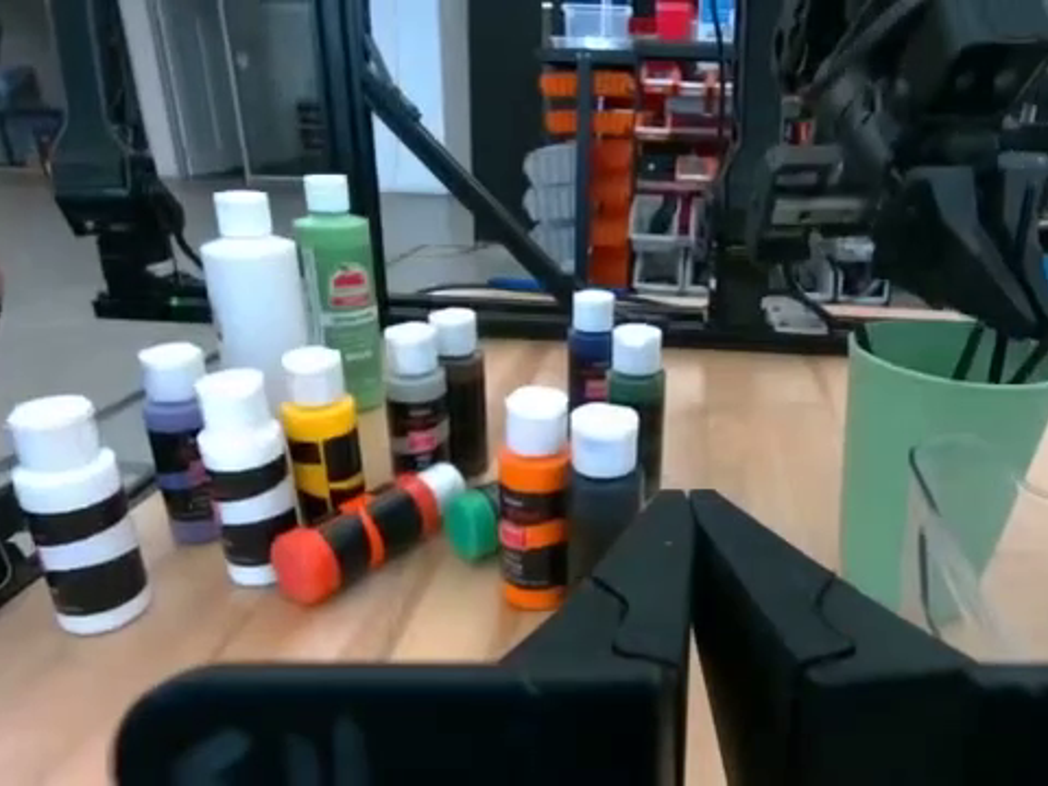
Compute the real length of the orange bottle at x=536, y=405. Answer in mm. approximately 101 millimetres
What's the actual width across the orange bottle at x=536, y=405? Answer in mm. approximately 27 millimetres
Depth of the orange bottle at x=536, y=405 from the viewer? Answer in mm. approximately 292 millimetres
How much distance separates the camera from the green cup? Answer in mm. approximately 271 millimetres
